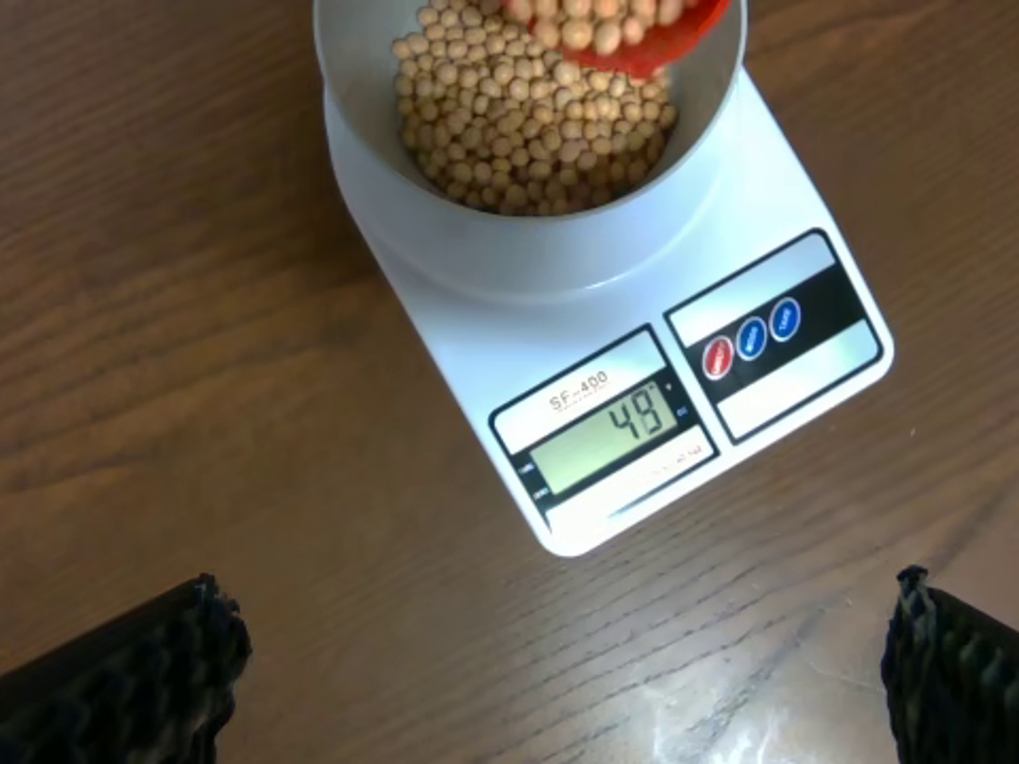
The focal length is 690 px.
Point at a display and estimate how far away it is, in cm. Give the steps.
Position in the image: (635, 417)
Opposite edges: (542, 472), (665, 401)
Span in pixels = sqrt((665 - 542)^2 + (472 - 401)^2) = 142 px
Physical span: about 5.2 cm
Distance from the camera = focal length * physical span / span in pixels = 690 * 5.2 / 142 = 25.3 cm
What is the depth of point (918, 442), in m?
0.273
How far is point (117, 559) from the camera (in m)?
0.261
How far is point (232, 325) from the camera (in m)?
0.266
